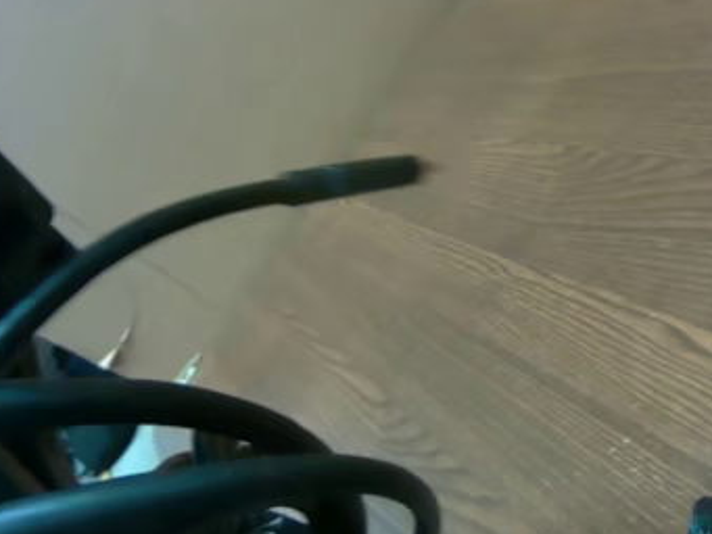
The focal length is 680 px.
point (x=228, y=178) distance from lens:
0.990 metres.
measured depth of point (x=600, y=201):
0.533 metres.
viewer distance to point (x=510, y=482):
0.447 metres.
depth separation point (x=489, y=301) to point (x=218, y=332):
0.448 metres.
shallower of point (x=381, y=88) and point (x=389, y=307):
Point (x=389, y=307).
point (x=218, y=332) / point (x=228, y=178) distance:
0.222 metres.
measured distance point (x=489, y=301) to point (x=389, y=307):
0.144 metres.
